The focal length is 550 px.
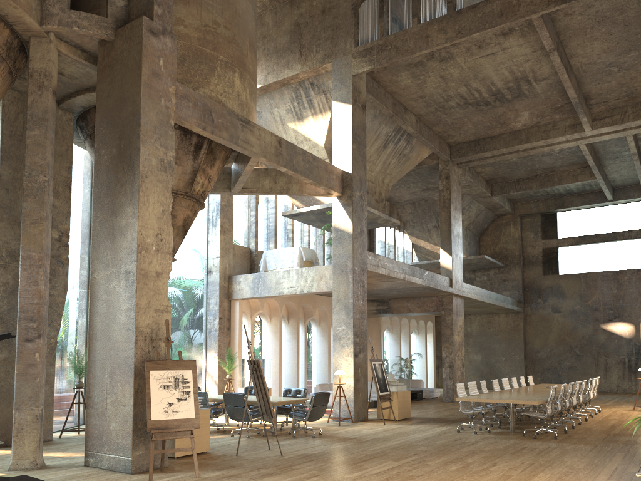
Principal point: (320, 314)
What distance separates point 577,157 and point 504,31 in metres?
10.0

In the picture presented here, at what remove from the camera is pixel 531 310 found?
89.8 ft

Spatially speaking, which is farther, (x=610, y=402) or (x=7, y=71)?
(x=610, y=402)

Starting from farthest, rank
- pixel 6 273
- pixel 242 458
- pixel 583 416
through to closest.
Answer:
pixel 583 416 > pixel 6 273 > pixel 242 458

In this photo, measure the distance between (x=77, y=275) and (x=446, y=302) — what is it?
3580 centimetres

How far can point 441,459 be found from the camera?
8.53 m

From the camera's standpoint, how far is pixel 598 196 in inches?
1012

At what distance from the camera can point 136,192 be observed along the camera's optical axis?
25.4 feet

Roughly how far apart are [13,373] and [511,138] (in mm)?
16748

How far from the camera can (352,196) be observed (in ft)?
45.4

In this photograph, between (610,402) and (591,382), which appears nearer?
(610,402)

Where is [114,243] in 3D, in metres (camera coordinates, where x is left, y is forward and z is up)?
(2.98, 7.95, 1.03)

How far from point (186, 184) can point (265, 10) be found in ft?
25.7

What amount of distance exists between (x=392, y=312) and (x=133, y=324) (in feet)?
47.7

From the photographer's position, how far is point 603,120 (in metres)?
17.4

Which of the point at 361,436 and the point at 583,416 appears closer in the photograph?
the point at 361,436

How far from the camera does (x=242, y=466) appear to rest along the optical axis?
7.99 metres

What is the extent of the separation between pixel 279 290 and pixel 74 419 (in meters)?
28.1

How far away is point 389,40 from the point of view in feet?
44.4

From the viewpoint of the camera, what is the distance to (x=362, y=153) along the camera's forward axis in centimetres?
1436

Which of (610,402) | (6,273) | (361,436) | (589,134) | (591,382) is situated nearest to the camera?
(6,273)

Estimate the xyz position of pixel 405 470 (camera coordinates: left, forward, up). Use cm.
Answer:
(-119, 772, -218)

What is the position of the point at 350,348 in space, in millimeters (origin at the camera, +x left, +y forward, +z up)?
(-734, 13588, -830)
